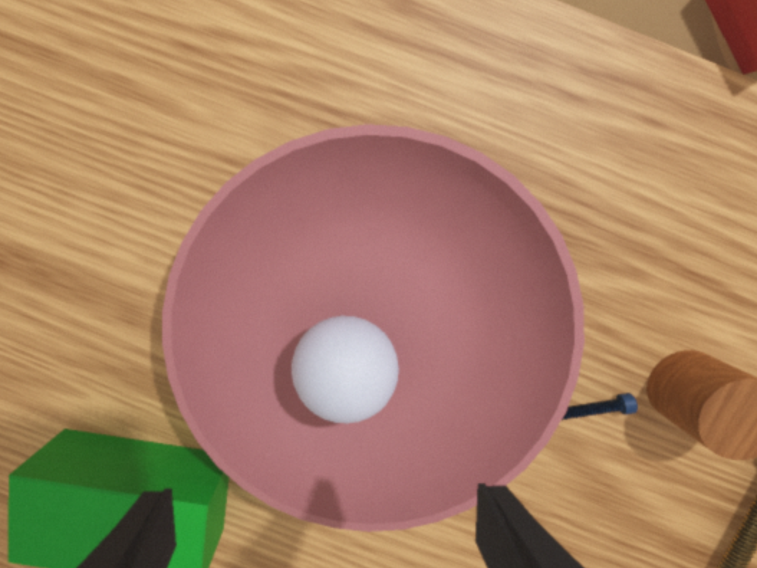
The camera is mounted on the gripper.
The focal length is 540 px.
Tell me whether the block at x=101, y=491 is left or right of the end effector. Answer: left
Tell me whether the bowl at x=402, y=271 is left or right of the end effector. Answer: right
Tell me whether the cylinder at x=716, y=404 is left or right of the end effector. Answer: right
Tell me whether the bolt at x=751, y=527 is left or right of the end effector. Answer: right
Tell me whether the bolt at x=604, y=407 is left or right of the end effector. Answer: right
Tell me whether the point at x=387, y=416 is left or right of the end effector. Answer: right
